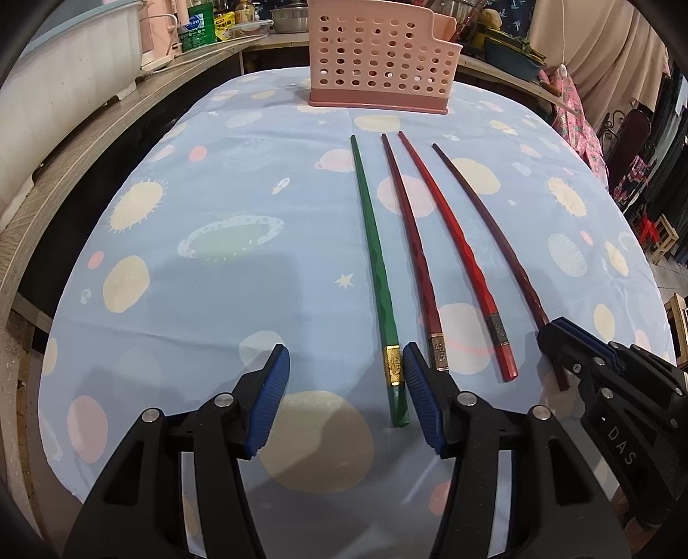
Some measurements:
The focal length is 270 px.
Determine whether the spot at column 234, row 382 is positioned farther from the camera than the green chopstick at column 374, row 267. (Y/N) N.
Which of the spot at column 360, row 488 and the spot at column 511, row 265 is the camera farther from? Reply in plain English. In this photo, of the spot at column 360, row 488 and the spot at column 511, row 265, the more distant one is the spot at column 511, row 265.
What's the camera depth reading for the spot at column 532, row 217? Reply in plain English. The spot at column 532, row 217 appears at a camera distance of 188 mm.
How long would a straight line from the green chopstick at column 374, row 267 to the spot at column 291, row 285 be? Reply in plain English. Measured point to point, the green chopstick at column 374, row 267 and the spot at column 291, row 285 are 48 mm apart.
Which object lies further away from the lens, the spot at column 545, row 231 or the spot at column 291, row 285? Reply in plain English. Of the spot at column 545, row 231 and the spot at column 291, row 285, the one sitting further away is the spot at column 545, row 231.
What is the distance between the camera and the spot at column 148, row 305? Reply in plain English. The distance between the camera and the spot at column 148, row 305 comes out to 133 mm.
